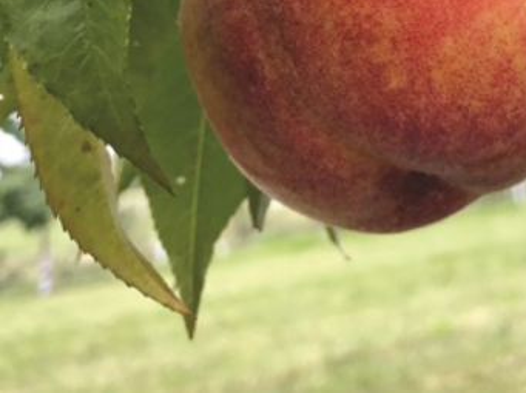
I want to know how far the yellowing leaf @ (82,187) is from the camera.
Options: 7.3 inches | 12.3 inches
12.3 inches
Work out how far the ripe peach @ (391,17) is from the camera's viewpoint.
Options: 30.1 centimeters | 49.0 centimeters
30.1 centimeters
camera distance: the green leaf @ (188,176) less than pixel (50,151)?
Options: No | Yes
No
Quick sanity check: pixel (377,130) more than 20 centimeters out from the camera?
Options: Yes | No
Yes
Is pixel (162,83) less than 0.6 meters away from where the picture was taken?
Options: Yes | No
Yes
